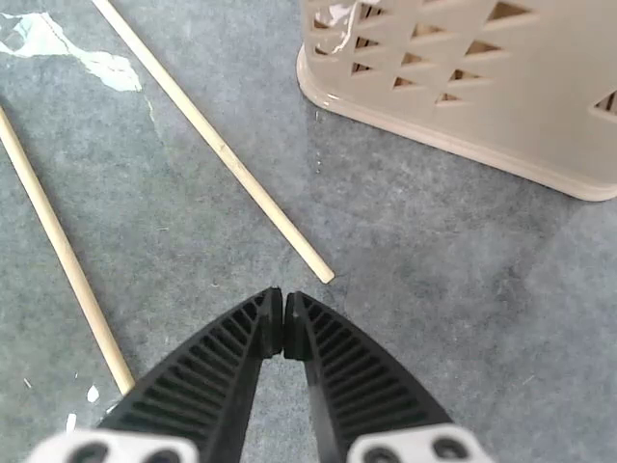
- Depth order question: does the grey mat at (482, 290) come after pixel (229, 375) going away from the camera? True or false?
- true
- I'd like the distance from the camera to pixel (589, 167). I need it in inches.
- It's 6 in away.
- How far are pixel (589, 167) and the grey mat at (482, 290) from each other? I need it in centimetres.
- roughly 6 cm
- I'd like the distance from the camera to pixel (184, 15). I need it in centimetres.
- 19 cm from the camera.
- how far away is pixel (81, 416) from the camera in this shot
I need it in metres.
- 0.17 m, roughly.
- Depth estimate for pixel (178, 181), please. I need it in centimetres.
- It's 18 cm away.
